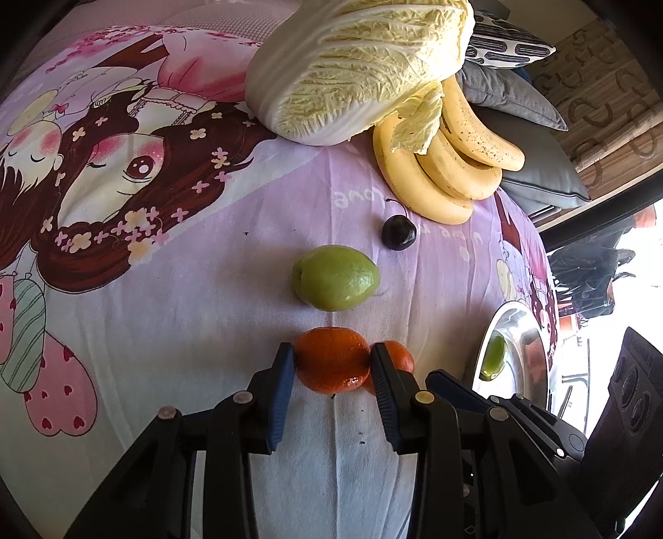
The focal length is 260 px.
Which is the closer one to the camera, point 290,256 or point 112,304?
point 112,304

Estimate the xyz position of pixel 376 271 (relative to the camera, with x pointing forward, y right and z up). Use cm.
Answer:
(15.6, 2.9, 0.9)

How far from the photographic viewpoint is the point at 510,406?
0.121 metres

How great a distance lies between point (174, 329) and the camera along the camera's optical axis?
0.380 ft

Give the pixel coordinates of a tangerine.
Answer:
(332, 365)

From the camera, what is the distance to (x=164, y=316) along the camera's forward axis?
0.378ft

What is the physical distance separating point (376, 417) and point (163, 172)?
220 millimetres

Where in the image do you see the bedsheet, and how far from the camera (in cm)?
[232, 332], 13.1 cm

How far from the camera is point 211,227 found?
13.9 cm

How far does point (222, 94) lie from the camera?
169 millimetres

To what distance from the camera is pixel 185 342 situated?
117mm

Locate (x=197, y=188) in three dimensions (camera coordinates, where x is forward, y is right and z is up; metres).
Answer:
(0.140, -0.086, 0.062)

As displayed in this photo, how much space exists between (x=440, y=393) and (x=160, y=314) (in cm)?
17.5

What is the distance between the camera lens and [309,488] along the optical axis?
12.0 cm

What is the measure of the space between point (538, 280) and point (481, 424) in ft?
1.500

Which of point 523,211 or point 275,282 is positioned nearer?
point 275,282

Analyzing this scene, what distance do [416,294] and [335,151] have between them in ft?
0.466

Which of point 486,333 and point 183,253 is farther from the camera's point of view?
point 486,333

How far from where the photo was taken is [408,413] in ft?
0.245
